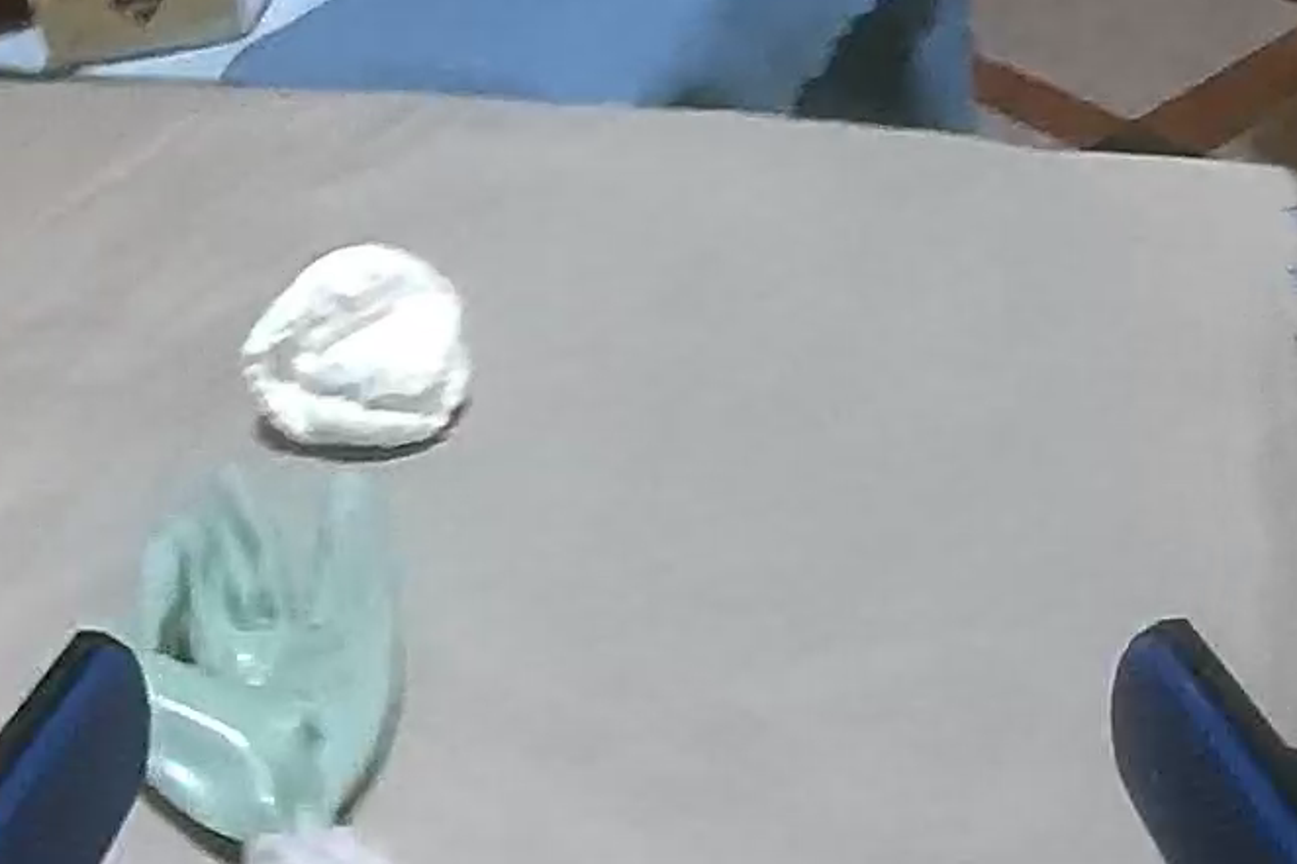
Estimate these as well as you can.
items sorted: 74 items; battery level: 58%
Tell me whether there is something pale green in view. Yes, there is.
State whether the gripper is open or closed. The gripper is open.
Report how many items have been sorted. 74 items have been sorted.
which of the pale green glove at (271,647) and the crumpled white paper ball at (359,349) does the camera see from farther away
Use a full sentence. When the pale green glove at (271,647) and the crumpled white paper ball at (359,349) are compared by camera distance, the farther is the crumpled white paper ball.
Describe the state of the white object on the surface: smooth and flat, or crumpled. Crumpled into a ball
